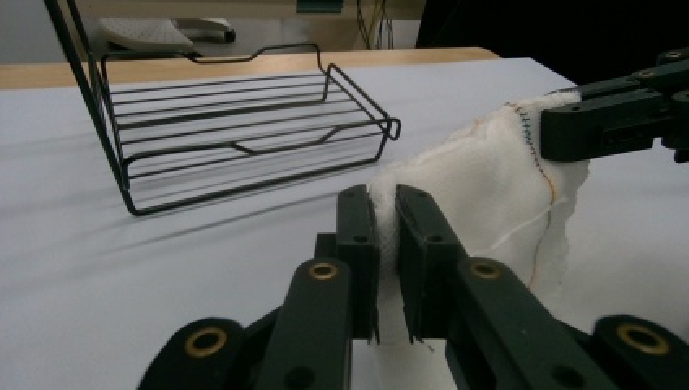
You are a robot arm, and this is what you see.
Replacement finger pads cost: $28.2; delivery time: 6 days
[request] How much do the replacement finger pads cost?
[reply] The replacement finger pads cost $28.2.
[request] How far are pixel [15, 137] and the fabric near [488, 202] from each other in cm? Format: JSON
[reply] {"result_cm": 33.1}
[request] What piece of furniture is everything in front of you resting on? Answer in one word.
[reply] Table
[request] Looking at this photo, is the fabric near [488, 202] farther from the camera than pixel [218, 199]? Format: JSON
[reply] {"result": false}
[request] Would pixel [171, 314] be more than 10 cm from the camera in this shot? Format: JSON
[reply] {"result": true}
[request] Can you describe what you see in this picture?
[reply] Two black grippers are holding a white cloth with coloured stitching above a white-topped table, with a black wire rack standing behind to the left.
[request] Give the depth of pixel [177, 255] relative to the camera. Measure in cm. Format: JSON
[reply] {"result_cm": 21.3}
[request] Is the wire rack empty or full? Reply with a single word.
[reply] Empty
